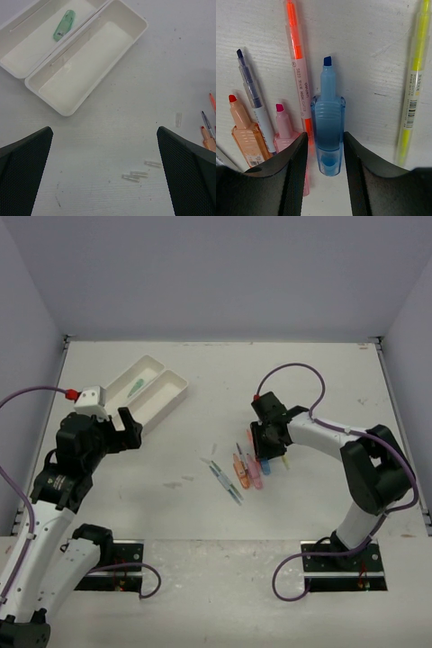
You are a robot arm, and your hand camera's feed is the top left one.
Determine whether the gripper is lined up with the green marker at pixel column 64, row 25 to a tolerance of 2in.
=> no
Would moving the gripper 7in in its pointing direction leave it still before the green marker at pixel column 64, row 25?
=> yes
